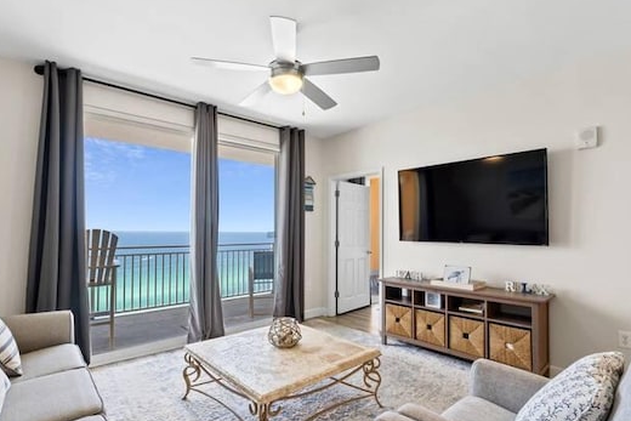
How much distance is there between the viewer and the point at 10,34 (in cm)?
235

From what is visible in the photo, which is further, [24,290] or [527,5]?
[24,290]

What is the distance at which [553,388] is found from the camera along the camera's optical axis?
1095 mm

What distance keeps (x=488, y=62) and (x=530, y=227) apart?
4.78 feet

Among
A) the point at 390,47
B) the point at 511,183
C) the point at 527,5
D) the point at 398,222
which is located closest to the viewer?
the point at 527,5

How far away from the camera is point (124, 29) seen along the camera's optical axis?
232 cm

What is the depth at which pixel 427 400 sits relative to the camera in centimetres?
240

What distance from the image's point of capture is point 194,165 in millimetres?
3536

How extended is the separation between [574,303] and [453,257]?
106 centimetres

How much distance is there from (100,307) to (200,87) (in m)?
2.77

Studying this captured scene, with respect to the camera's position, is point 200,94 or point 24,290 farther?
point 200,94

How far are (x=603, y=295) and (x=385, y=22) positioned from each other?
2.70m

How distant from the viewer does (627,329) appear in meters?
2.59

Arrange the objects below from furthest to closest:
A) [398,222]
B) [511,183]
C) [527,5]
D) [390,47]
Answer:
[398,222] > [511,183] > [390,47] > [527,5]

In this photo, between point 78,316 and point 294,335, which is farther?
point 78,316

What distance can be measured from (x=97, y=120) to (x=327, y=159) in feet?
9.68

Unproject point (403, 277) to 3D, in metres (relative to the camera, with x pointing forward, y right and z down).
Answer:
(3.76, 0.99, 0.76)

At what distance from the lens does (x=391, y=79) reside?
3157 mm

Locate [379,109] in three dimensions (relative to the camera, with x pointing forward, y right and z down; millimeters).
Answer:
(3947, 730, -1160)

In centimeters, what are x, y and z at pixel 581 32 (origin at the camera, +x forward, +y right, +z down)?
(249, 187, -125)

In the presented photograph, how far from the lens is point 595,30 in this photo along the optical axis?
8.12 feet

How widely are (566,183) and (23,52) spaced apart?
180 inches

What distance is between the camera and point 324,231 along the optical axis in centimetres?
499
